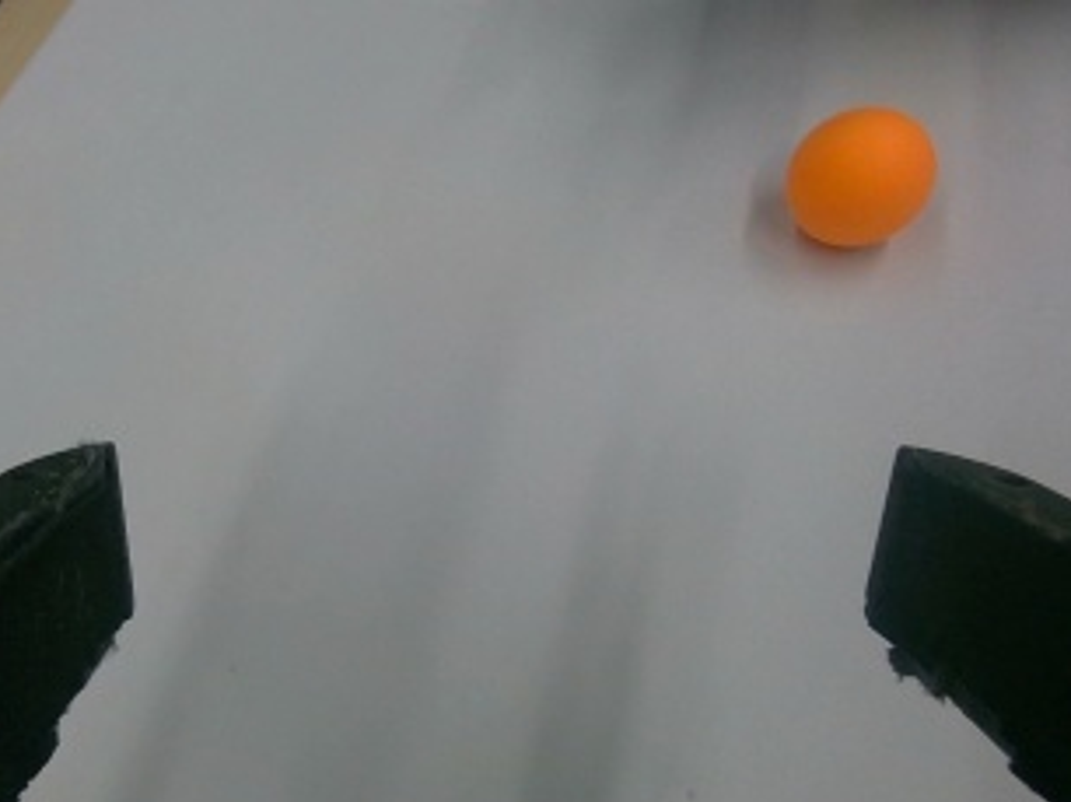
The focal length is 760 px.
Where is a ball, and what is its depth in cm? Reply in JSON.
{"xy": [862, 173], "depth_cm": 21.3}
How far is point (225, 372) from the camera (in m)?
0.271
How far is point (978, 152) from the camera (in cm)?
24.5
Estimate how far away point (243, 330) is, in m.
0.278
